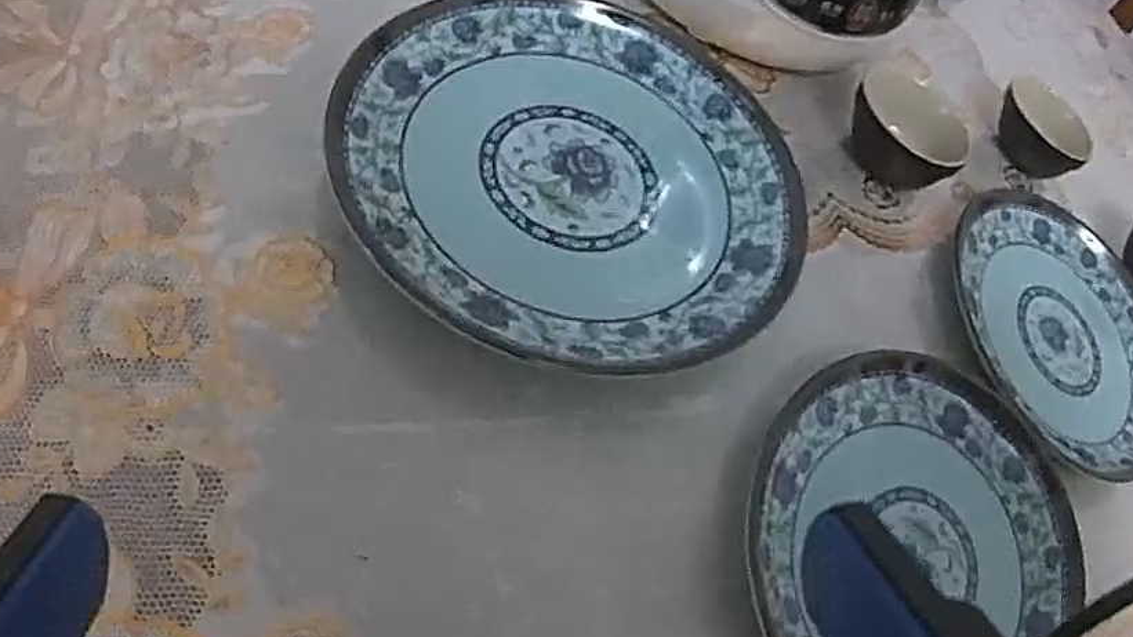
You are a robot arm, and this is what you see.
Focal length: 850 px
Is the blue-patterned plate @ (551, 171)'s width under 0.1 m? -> no
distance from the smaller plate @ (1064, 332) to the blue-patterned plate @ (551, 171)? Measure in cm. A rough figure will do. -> Looks like 25 cm.
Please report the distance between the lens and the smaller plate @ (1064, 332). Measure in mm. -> It's about 305 mm away.
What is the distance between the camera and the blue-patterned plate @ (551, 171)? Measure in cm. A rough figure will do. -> Roughly 30 cm.
